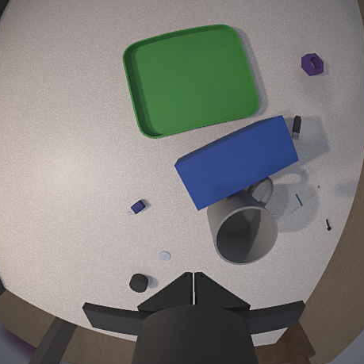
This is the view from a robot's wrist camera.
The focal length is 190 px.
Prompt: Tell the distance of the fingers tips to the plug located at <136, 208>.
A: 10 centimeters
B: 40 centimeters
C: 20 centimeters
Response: C

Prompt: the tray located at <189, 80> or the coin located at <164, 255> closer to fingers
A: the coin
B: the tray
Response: A

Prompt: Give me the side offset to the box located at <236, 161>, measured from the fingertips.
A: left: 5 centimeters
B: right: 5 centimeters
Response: B

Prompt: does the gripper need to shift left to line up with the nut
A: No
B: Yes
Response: A

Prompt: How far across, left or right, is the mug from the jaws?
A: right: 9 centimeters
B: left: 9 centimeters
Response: A

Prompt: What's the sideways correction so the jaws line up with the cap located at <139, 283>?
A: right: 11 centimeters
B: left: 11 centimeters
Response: B

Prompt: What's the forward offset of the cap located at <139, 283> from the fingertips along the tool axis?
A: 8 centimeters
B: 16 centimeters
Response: B

